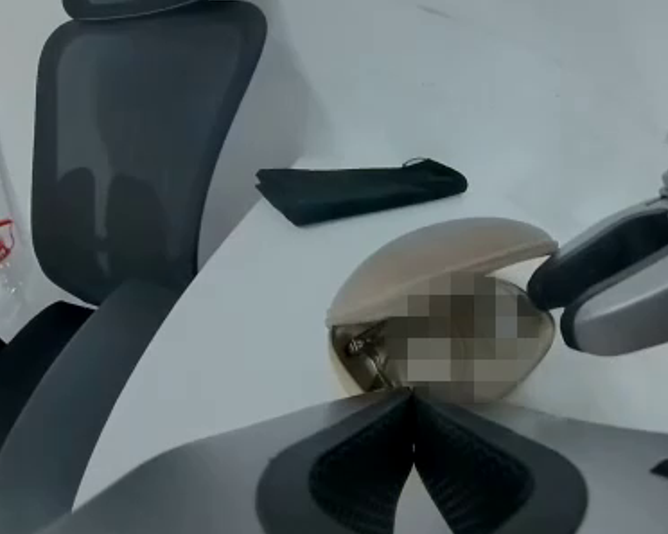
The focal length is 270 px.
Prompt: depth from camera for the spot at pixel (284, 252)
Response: 25.3 centimeters.

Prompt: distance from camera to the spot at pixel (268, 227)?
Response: 28.1 centimeters.

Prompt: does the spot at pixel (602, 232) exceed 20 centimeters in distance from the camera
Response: Nope.

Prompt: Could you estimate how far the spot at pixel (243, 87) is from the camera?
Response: 35.2 centimeters.

